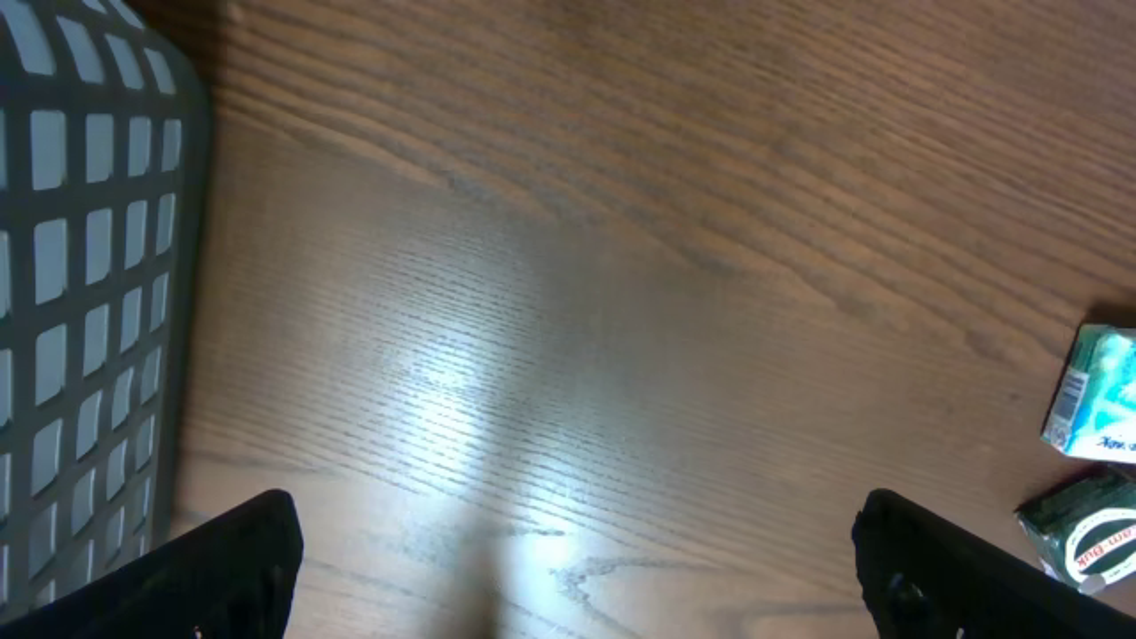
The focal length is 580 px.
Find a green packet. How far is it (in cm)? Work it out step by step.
Position in the image: (1090, 425)
Opposite edges: (1088, 325), (1088, 458)
Span in pixels = 458 − 325 = 133 px
Actual span ≈ 7.7 cm
Depth = focal length × actual span ÷ span in pixels = 580 × 7.7 ÷ 133 = 33.6 cm
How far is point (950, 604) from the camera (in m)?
0.070
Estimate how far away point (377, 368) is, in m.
0.316
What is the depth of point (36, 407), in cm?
18.9
